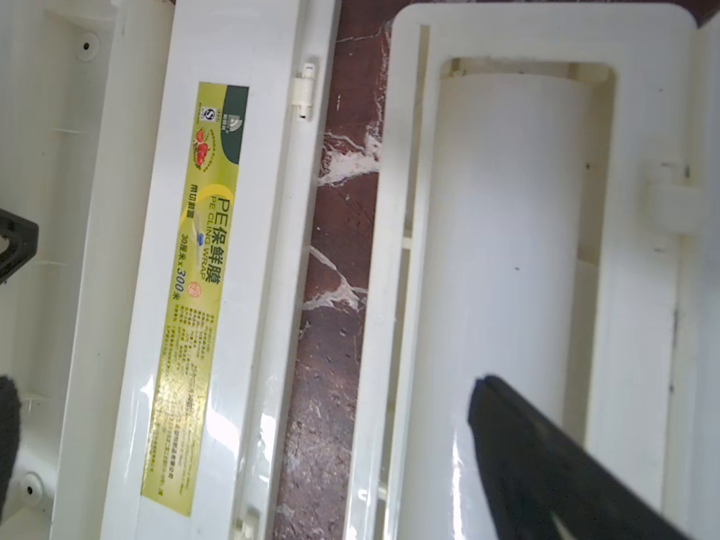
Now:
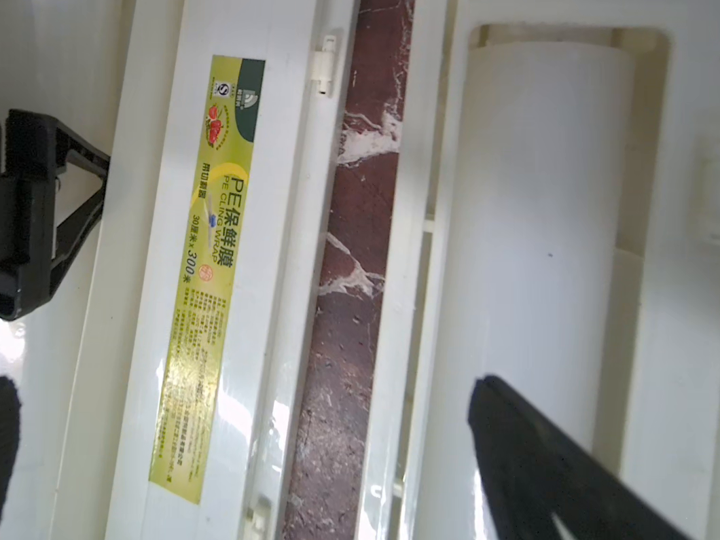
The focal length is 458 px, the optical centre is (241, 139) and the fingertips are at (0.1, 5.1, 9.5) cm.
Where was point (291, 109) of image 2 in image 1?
[274, 132]
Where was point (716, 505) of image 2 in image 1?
[666, 496]
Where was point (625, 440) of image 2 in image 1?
[587, 440]
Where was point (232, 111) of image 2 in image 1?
[218, 134]
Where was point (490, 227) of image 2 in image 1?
[464, 242]
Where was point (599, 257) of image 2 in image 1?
[562, 268]
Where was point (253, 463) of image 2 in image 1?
[242, 474]
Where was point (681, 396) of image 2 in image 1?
[635, 395]
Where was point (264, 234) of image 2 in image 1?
[249, 251]
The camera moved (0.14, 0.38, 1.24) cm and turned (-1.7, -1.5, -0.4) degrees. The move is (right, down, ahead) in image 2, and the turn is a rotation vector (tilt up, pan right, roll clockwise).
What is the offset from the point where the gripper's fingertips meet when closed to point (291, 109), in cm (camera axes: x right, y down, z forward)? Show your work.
Same point in image 1: (274, 132)
Lens distortion: small, but non-square pixels can throw off triangulation
Depth ≈ 22.3 cm
Right of the camera = (x - centre x) * depth / focal length = (291 - 241) * 22.3 / 458 = 2.4 cm
Down from the camera = (y - centre y) * depth / focal length = (109 - 139) * 22.3 / 458 = -1.5 cm
From the fingertips = (right, down, depth) - fingertips = (2.4, -1.5, 22.3) - (0.1, 5.1, 9.5) = (2.3, -6.6, 12.8) cm
Between the fingers? no
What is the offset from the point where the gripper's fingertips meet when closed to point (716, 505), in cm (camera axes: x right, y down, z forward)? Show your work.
Same point in image 1: (666, 496)
Lens distortion: small
With the camera's turn undone = (666, 496) rotated by (1.7, 1.5, 0.4) degrees = (676, 486)
Shift in x = 676 - 716 = -40 px
Pixels from centre = 676 - 241 = 435 px
Depth = (focal length * move right - pixels from centre * move ahead) / shift = (458 * 0.14 - 435 * 1.24) / (-40) = (64.12 - 539.4) / (-40) = -475.28 / (-40) = 11.9 cm
Right of the camera ≈ 12.4 cm
Down from the camera ≈ 8.9 cm
From the fingertips = (right, down, depth) - fingertips = (12.4, 8.9, 11.9) - (0.1, 5.1, 9.5) = (12.3, 3.8, 2.4) cm
Between the fingers? no
